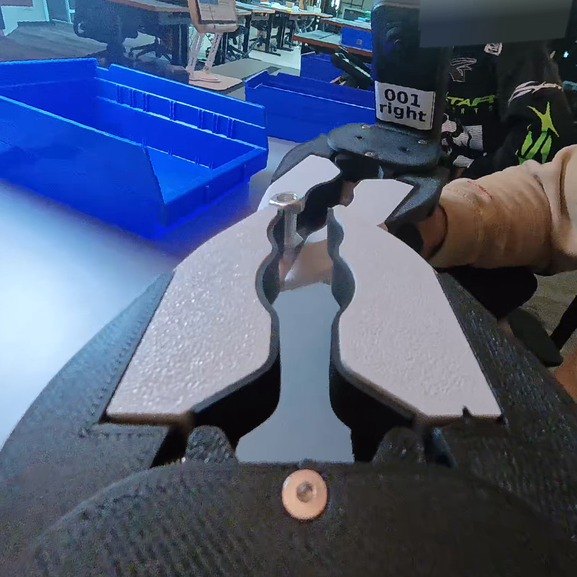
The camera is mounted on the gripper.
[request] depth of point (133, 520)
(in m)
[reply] I'd say 0.053 m.
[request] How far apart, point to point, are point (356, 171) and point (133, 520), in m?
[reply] I'd say 0.208 m.
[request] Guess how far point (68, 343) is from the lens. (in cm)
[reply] Its depth is about 27.4 cm.
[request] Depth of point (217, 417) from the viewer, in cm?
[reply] About 7.1 cm.
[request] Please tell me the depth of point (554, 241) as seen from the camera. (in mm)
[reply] It's about 376 mm away.
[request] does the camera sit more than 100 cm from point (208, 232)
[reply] No.
